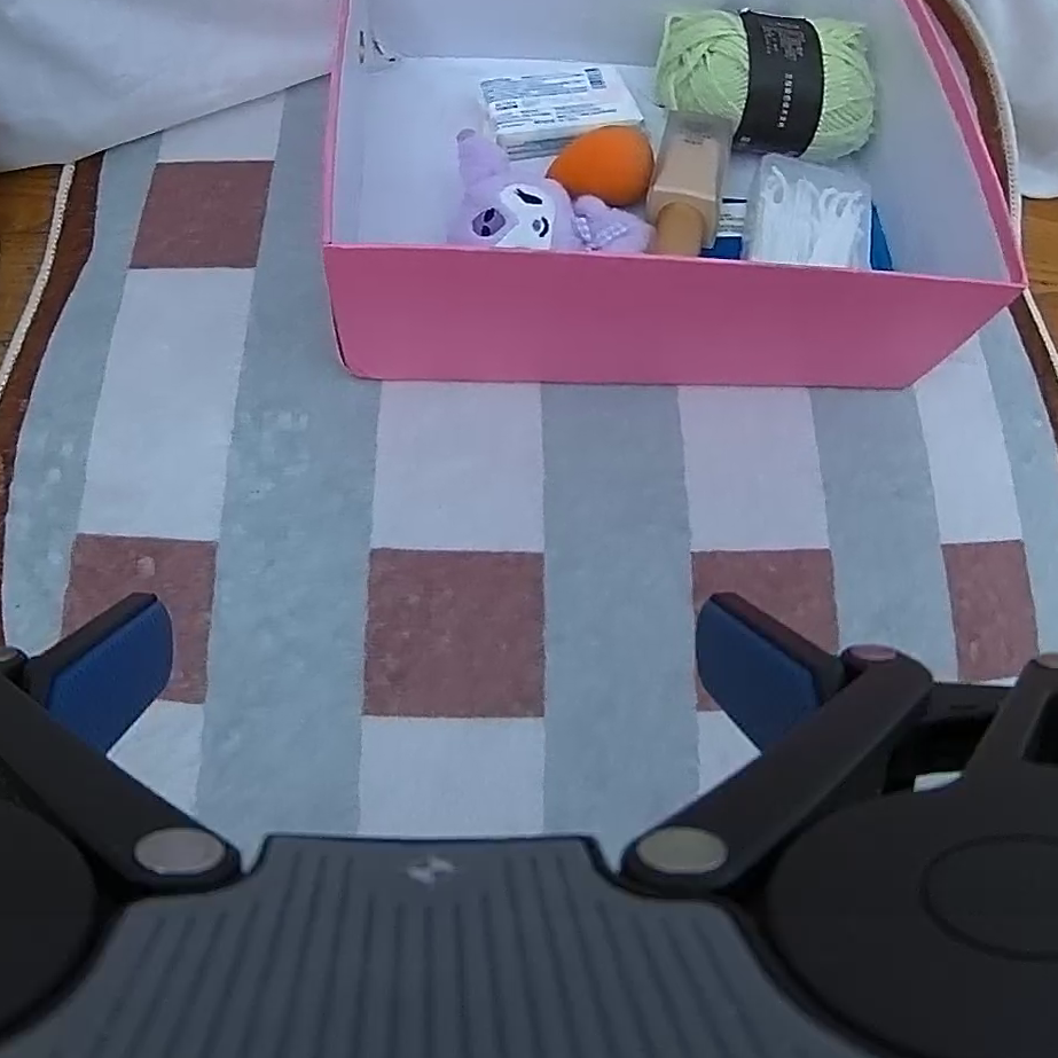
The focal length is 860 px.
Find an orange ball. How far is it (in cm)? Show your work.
Position in the image: (610, 158)
Edge pixels: (561, 151), (651, 173)
Apparent size = √((651 − 561)² + (173 − 151)²) = 93 px
Physical size ≈ 4.5 cm
Depth = focal length × physical size / apparent size = 860 × 4.5 / 93 = 41.6 cm
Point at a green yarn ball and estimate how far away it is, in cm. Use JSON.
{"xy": [705, 45], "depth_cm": 37.8}
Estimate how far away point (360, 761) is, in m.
0.31
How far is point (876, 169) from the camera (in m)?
0.40
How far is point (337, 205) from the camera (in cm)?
30.5
